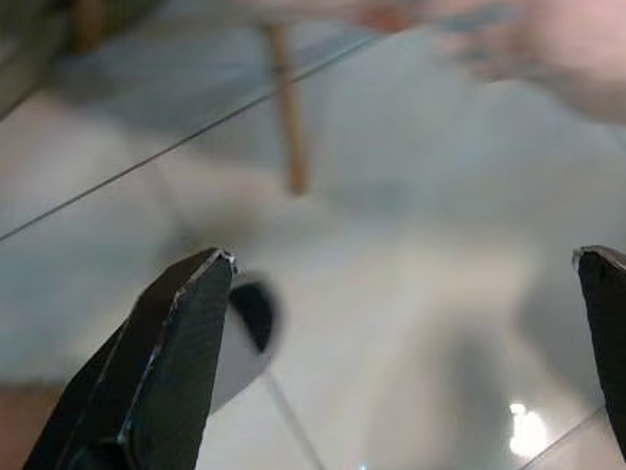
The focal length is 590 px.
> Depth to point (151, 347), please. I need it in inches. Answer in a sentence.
Its depth is about 3.1 inches.
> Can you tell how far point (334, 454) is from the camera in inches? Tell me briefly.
Roughly 28.2 inches.
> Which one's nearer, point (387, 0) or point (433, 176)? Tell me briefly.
Point (387, 0), I think.
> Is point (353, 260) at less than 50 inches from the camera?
yes
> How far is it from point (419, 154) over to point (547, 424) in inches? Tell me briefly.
About 15.2 inches apart.
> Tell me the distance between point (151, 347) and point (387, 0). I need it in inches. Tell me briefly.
~13.0 inches
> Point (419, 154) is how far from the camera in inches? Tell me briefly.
32.2 inches or so.
